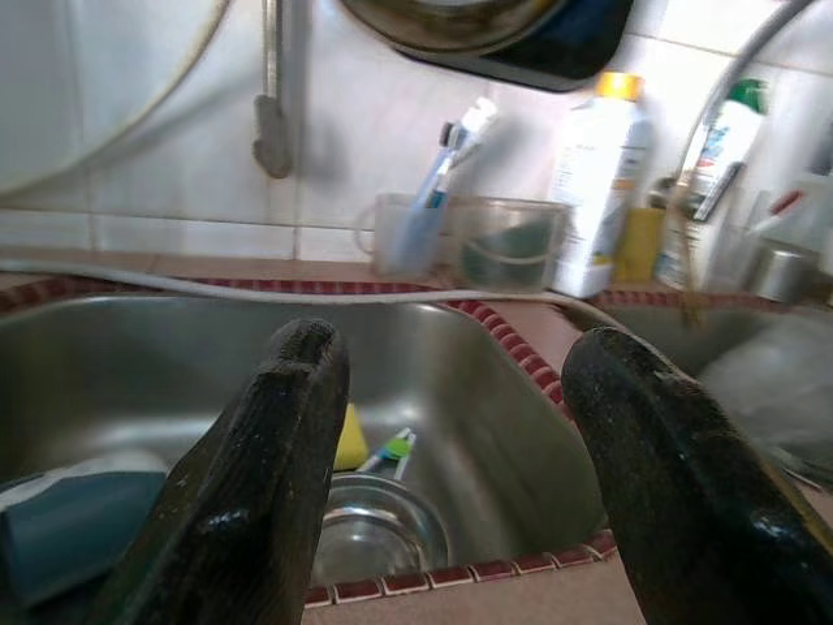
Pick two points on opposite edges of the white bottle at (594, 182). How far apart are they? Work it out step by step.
True size ≈ 22.5 cm
Opposite edges: (566, 293), (623, 73)
Apparent size = √((623 - 566)² + (293 - 73)²) = 227 px
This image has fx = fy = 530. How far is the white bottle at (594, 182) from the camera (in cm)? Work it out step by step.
Distance = focal length · true size / apparent size = 530 · 22.5 / 227 = 52.5 cm
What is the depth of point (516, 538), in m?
0.411
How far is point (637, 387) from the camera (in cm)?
8.0
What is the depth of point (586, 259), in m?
0.552
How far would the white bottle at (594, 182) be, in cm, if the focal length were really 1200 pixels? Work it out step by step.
Distance = focal length · true size / apparent size = 1200 · 22.5 / 227 = 118.9 cm
